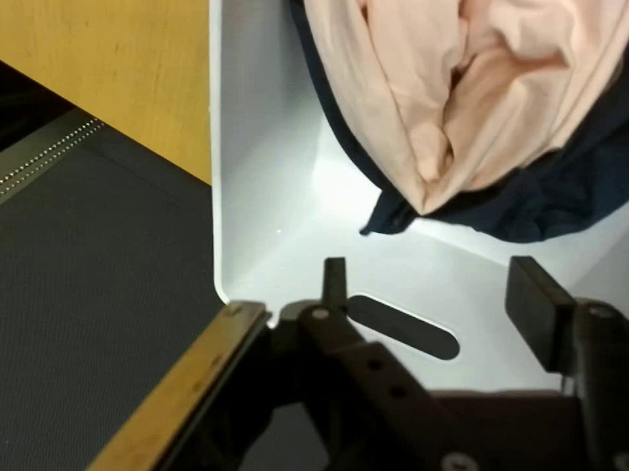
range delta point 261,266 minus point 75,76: -12.8 centimeters.
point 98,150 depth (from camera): 56.7 centimeters.
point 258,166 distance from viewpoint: 34.6 centimeters.
